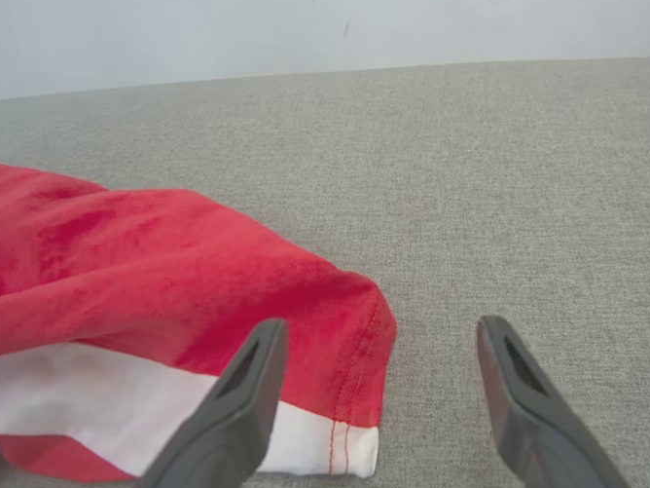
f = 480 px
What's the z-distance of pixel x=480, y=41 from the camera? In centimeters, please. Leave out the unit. 58.6
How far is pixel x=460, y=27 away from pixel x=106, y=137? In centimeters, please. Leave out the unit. 41.9
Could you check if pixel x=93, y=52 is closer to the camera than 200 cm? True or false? true
